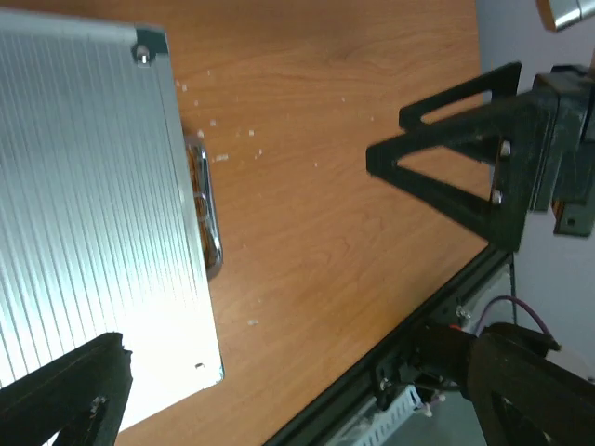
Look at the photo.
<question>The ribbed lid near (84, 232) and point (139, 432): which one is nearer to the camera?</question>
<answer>Going with the ribbed lid near (84, 232).</answer>
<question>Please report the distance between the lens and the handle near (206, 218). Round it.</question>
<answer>Maybe 27 cm.</answer>
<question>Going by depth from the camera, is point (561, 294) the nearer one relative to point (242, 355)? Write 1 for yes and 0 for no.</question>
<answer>0</answer>
